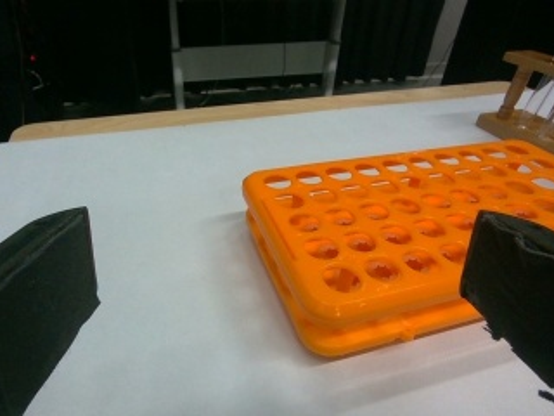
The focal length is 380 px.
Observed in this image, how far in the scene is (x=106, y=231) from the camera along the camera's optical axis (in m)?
0.27

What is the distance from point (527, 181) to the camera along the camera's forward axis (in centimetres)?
27.5

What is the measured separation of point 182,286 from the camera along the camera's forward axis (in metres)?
0.23

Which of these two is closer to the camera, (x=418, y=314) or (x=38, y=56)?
(x=418, y=314)

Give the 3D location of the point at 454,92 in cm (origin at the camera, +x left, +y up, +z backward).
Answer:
(-28.7, 18.8, -63.9)

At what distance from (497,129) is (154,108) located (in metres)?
1.83

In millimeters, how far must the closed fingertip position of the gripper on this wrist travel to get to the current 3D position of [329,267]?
84

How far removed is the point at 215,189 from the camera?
32.6 centimetres

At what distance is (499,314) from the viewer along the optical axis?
0.271 ft

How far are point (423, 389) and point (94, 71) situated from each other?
71.63 inches

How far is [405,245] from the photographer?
208 millimetres

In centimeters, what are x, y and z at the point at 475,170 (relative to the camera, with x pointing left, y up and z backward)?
(-14.1, 2.7, -28.3)

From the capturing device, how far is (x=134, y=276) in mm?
237

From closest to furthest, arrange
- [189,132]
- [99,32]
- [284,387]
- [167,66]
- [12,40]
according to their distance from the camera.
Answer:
[284,387], [189,132], [12,40], [99,32], [167,66]

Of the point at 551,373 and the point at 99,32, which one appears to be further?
the point at 99,32

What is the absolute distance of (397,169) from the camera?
0.32 meters

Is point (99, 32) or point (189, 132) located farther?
point (99, 32)

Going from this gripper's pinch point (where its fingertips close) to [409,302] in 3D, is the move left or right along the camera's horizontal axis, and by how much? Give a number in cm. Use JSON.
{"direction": "right", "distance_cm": 6.3}

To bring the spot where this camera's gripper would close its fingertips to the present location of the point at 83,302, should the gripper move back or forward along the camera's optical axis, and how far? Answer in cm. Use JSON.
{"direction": "back", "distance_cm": 3.5}

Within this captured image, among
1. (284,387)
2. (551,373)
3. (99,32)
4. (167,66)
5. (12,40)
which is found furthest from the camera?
(167,66)

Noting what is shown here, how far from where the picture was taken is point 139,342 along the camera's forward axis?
19.9 cm

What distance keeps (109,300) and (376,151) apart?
11.77 inches

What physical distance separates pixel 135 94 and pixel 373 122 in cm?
138.9

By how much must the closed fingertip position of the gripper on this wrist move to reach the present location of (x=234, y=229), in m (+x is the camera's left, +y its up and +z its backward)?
(0.032, -0.009, -0.171)

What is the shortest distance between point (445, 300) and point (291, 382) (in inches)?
3.41

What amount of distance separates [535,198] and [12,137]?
514 millimetres

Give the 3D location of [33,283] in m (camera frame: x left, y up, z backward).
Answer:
(0.043, -0.014, -0.063)
